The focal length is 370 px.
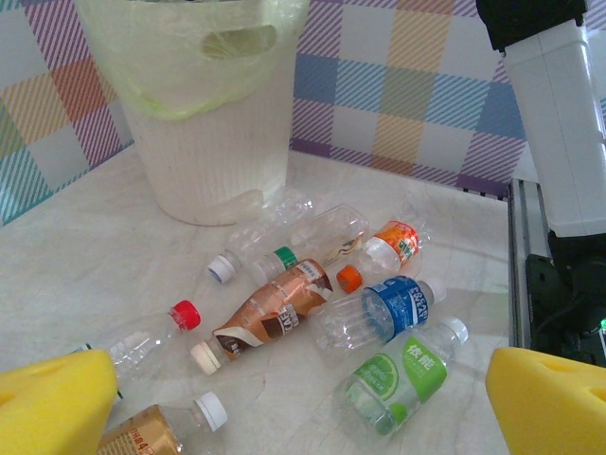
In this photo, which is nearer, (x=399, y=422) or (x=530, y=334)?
(x=399, y=422)

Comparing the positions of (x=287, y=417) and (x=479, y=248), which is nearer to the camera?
(x=287, y=417)

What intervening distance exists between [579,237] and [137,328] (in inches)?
18.44

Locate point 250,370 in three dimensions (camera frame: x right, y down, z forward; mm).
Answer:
(-50, 148, 389)

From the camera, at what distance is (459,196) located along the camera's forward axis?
632 mm

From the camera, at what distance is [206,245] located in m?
0.529

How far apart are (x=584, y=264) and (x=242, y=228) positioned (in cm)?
37.0

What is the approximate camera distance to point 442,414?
1.177ft

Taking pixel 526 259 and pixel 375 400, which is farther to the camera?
pixel 526 259

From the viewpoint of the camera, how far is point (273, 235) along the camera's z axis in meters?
0.512

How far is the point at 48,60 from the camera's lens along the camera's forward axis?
0.576 metres

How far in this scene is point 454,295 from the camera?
0.470m

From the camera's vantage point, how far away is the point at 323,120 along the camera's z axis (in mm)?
761

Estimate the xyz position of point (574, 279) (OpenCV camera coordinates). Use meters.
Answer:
(0.276, 0.050, 0.367)

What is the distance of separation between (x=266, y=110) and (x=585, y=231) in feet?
1.196

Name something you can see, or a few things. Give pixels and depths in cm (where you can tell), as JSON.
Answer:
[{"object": "blue-labelled bottle", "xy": [393, 308], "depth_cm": 38.2}, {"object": "clear red-capped bottle", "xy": [142, 341]}, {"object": "brown-labelled bottle", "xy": [275, 318], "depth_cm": 38.4}, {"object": "small orange-labelled bottle", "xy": [398, 242], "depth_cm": 46.6}, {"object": "green-labelled bottle", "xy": [402, 374], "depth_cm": 32.9}]

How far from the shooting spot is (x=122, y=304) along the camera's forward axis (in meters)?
0.449

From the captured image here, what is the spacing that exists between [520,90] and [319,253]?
0.275 meters
